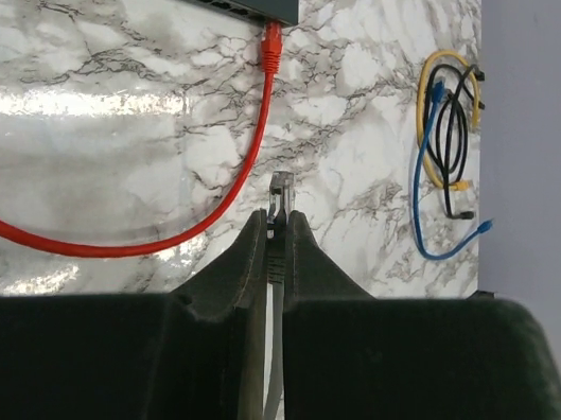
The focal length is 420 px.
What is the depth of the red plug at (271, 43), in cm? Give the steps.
True size ≈ 3.5 cm
Opposite edges: (271, 22), (271, 74)
Size in pixels = 74 - 22 = 52 px
Depth = focal length * true size / size in pixels = 420 * 3.5 / 52 = 28.3 cm
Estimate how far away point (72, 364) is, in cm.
3.0
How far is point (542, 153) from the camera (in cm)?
68.2
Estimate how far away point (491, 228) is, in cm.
74.2
